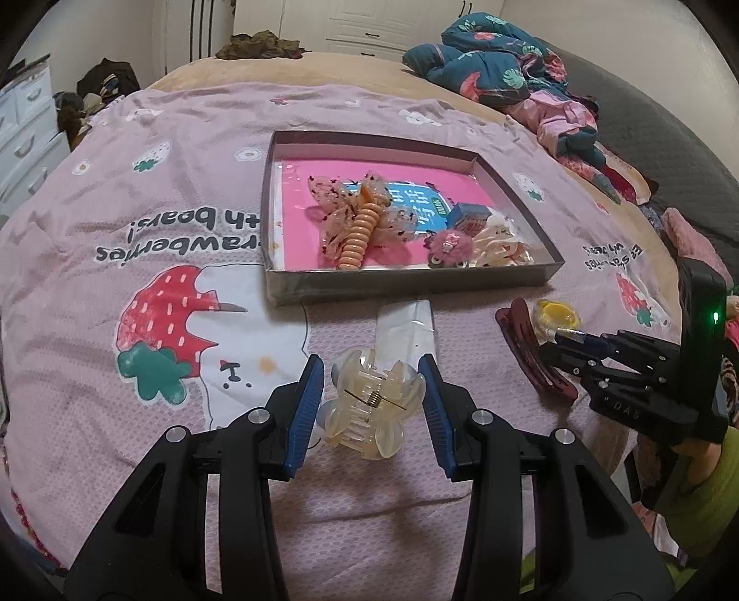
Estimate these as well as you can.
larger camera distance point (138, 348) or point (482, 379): Point (482, 379).
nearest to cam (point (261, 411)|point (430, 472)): Point (261, 411).
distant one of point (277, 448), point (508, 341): Point (508, 341).
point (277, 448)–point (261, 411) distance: 1.4 cm.
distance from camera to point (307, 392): 9.2 cm.
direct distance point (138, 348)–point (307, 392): 14.8 cm.
